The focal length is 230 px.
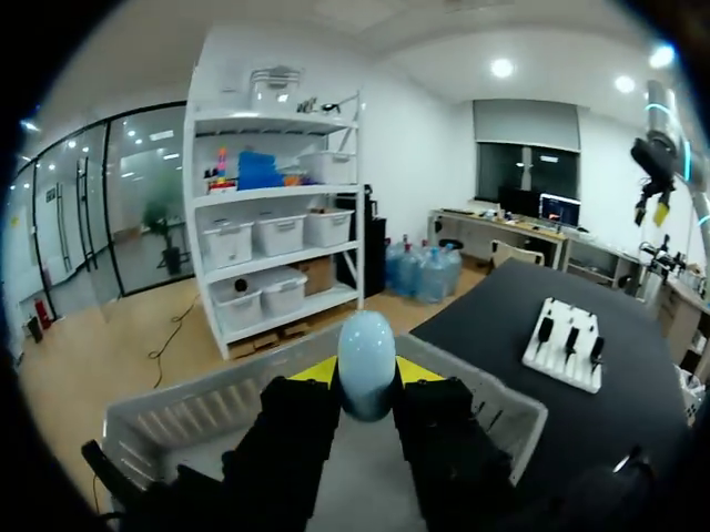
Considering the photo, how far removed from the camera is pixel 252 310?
1.30m

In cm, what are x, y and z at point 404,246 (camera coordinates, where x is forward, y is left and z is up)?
(206.3, -34.3, 21.5)

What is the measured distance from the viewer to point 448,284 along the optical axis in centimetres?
197.2

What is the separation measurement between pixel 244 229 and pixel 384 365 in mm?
1289

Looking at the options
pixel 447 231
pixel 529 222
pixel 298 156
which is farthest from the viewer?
pixel 447 231

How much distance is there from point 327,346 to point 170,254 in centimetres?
273.7

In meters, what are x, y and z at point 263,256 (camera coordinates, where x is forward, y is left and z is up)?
(1.301, 0.611, 0.084)

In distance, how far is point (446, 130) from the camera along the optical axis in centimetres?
266.5

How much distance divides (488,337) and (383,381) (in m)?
0.35

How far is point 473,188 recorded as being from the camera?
2982 millimetres

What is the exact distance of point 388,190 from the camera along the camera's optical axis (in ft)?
7.51

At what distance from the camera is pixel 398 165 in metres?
2.29

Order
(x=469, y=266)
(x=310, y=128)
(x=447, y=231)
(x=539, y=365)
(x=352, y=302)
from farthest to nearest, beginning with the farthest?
1. (x=447, y=231)
2. (x=469, y=266)
3. (x=352, y=302)
4. (x=310, y=128)
5. (x=539, y=365)

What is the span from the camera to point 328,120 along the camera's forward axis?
1.27 m

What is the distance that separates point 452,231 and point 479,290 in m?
2.95

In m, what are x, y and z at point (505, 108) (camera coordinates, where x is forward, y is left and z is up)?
(2.230, -1.948, 2.275)

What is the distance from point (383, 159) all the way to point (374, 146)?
164 millimetres

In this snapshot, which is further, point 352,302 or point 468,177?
point 468,177

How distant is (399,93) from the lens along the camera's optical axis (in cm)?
202.3

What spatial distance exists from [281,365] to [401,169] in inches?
96.92

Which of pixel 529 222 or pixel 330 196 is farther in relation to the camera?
pixel 529 222

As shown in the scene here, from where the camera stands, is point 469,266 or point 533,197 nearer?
point 533,197

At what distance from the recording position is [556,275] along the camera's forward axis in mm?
643
